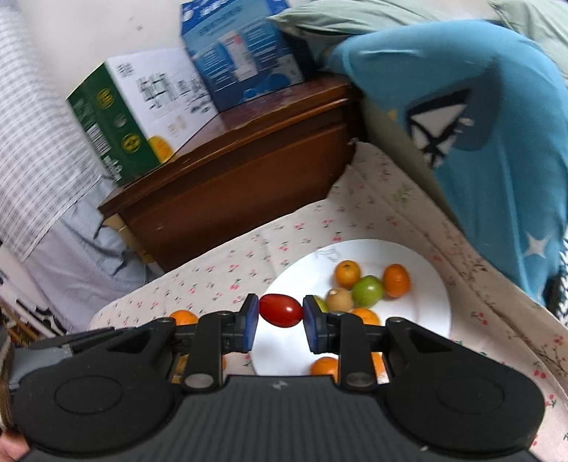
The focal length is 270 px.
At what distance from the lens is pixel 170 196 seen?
43.4cm

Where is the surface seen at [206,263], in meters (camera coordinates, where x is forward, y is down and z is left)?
(0.432, 0.053, 0.127)

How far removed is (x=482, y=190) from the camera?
0.142 metres

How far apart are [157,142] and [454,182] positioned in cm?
40.0

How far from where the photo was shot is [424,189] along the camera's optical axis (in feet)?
0.805

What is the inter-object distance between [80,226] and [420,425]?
756 mm

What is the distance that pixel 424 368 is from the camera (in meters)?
0.056

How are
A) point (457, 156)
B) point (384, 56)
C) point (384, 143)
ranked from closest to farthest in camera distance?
point (457, 156)
point (384, 56)
point (384, 143)

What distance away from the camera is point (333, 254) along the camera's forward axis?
32.8 centimetres

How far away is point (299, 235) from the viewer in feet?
1.305

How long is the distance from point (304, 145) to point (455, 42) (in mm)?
296

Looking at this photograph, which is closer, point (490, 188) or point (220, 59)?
point (490, 188)

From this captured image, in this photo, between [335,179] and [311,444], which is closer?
[311,444]

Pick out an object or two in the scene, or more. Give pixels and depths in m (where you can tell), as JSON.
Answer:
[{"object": "plate", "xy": [424, 320]}, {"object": "red cherry tomato", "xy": [281, 310], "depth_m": 0.142}]

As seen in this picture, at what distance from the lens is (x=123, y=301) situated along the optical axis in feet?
1.459

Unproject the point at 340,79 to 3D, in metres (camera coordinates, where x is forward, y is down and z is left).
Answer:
(0.371, -0.236, -0.088)

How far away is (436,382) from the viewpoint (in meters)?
0.050

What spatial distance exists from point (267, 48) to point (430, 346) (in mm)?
577
